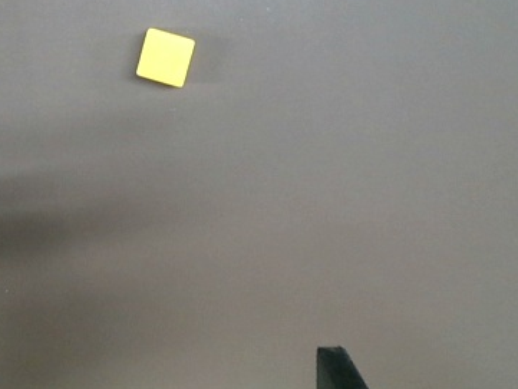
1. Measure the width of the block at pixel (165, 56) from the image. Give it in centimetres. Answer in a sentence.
I'd put it at 5.0 cm.
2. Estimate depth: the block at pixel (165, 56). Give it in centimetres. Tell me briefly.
58.6 cm, roughly.
